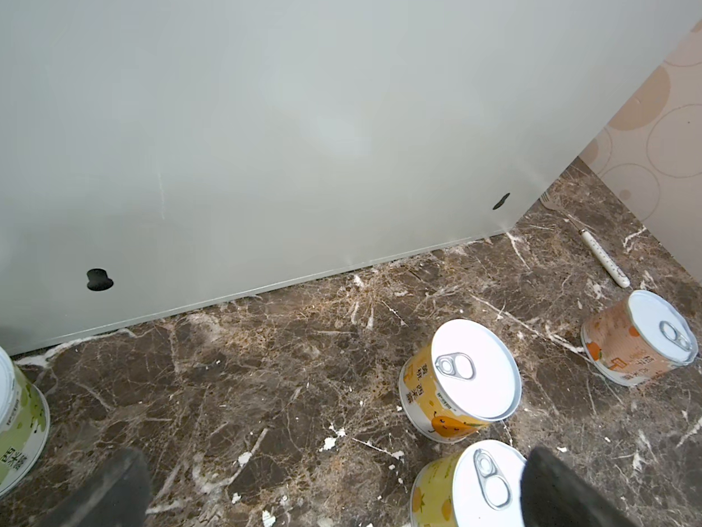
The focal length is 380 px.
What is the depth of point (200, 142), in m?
0.193
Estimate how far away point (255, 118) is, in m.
0.196
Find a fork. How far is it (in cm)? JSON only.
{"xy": [622, 278], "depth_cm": 48.6}
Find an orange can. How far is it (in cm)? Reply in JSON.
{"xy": [637, 336], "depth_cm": 36.4}
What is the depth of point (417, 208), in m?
0.344
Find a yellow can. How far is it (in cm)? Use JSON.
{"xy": [461, 388], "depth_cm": 27.6}
